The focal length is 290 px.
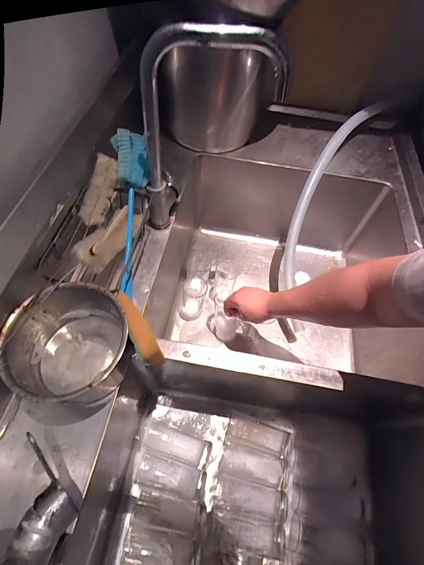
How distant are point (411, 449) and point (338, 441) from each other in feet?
0.484

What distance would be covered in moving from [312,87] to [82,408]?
77.9 cm

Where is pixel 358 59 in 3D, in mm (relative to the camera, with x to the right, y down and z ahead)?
(289, -442, 570)

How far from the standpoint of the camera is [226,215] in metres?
1.028

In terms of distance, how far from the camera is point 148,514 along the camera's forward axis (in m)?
0.566

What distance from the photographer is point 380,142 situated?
0.821 m

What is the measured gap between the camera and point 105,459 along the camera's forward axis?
2.026 ft

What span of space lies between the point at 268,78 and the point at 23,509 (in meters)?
0.921

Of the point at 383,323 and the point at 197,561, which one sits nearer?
the point at 383,323

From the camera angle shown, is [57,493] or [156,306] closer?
[57,493]

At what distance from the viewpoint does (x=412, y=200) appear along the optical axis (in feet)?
2.240

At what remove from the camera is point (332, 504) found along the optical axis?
0.592 metres

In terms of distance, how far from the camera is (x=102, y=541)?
55.5cm

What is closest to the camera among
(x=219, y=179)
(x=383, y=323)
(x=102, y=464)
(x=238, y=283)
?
(x=383, y=323)

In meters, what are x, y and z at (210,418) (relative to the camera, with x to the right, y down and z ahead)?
(-0.004, 0.319, 0.677)

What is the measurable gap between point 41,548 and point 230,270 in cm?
74.3

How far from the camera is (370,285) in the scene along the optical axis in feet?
1.173

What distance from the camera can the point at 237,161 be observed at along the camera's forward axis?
76.3cm

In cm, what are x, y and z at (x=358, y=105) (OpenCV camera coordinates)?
(40.2, -48.8, 79.4)

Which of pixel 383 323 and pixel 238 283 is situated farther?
pixel 238 283

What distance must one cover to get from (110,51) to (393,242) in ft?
3.132

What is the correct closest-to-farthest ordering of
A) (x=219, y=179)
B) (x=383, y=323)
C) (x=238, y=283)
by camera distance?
(x=383, y=323)
(x=219, y=179)
(x=238, y=283)

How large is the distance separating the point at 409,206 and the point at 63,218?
736mm
